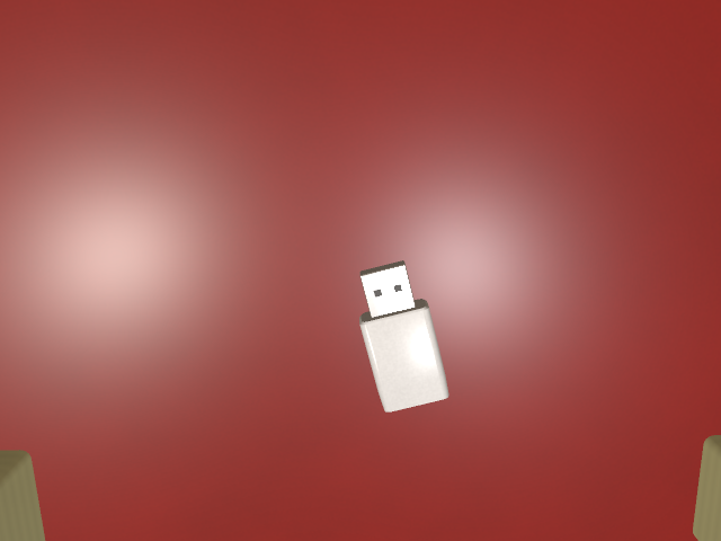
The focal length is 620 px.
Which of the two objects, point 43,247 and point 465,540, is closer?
point 43,247

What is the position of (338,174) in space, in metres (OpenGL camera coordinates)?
(-0.006, 0.025, -0.159)

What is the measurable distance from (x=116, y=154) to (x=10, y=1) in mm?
42

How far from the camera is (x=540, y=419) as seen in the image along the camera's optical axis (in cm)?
17.8

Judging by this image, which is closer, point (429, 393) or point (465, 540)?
point (429, 393)

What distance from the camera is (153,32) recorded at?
150 millimetres

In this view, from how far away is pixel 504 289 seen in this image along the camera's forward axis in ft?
0.550

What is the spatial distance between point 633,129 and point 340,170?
75 millimetres

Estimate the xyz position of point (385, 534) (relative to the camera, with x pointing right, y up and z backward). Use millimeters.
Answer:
(8, -80, -188)

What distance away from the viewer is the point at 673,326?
0.171m

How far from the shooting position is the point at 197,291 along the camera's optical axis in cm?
16.7

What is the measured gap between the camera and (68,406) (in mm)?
175

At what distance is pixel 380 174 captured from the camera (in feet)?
0.522

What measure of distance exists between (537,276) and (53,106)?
13.1 cm

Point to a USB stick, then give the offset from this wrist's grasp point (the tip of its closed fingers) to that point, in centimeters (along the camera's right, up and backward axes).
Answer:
(400, 340), offset (0.9, 1.6, -6.6)

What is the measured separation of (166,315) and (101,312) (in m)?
0.017

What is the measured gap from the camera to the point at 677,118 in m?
0.157
